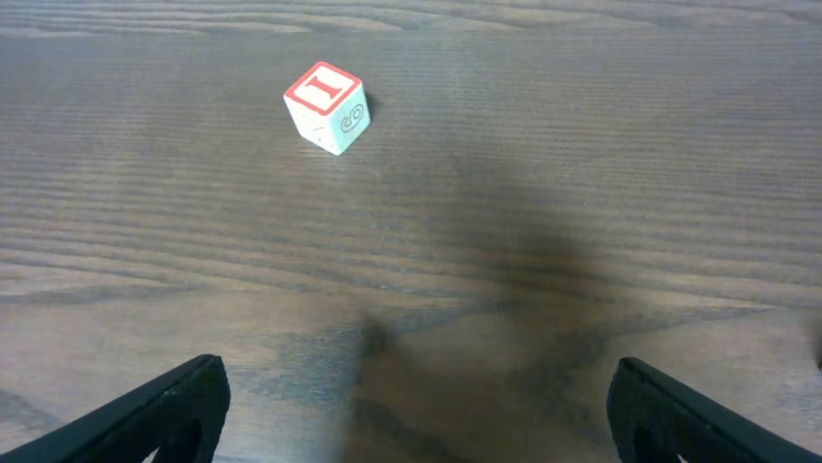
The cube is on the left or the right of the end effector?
left
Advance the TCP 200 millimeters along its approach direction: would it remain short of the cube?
Nope.
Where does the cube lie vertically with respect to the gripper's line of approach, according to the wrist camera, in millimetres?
up by 39
